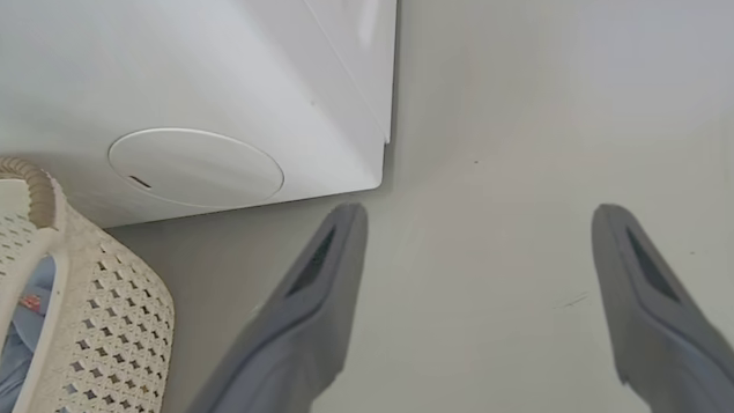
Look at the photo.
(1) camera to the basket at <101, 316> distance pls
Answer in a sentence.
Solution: The basket at <101, 316> is at a depth of 37 cm.
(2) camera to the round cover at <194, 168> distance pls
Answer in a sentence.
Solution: The round cover at <194, 168> is at a depth of 39 cm.
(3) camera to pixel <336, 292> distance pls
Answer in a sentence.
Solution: Pixel <336, 292> is at a depth of 9 cm.
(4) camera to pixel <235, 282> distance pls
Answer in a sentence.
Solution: Pixel <235, 282> is at a depth of 45 cm.
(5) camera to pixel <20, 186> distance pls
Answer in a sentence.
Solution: Pixel <20, 186> is at a depth of 40 cm.
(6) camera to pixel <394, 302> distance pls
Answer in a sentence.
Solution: Pixel <394, 302> is at a depth of 39 cm.
